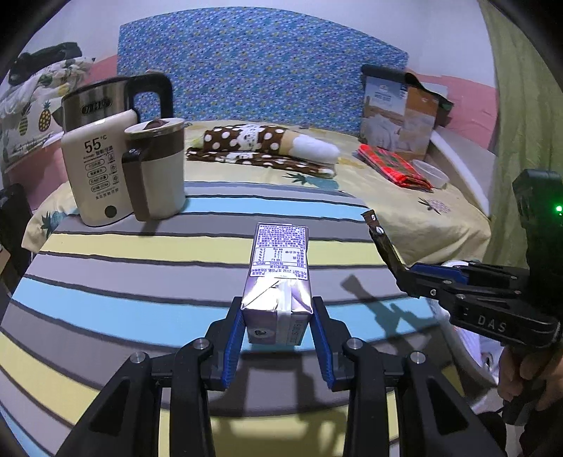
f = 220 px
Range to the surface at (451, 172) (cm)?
90.2 cm.

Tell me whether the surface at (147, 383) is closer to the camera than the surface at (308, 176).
Yes.

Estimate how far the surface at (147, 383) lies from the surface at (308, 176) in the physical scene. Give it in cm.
66.3 cm.

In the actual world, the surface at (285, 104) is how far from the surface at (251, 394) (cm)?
140.9 cm.

